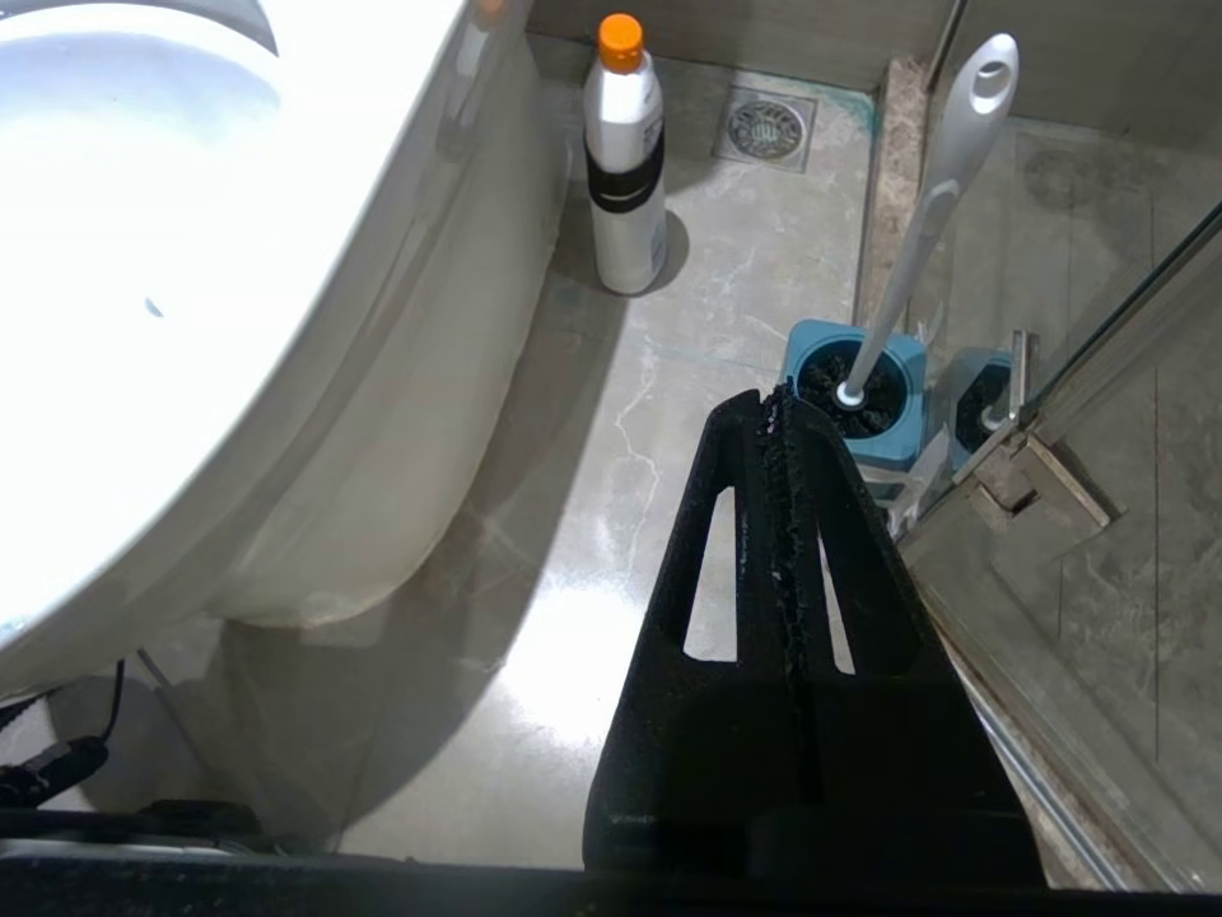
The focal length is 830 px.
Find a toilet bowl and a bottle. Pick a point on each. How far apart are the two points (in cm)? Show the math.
Toilet bowl: at (122, 254), depth ≈ 49.7 cm
Bottle: at (623, 154), depth ≈ 64.2 cm
Offset across the image ≈ 31.1 cm
Depth offset = 64.2 - 49.7 = 14.5 cm
Total distance = √(offset across the image² + depth offset²) = √(31.1² + 14.5²) = 34.3 cm
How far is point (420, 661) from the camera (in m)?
0.67
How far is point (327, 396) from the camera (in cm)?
38.9
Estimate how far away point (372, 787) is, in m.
0.63
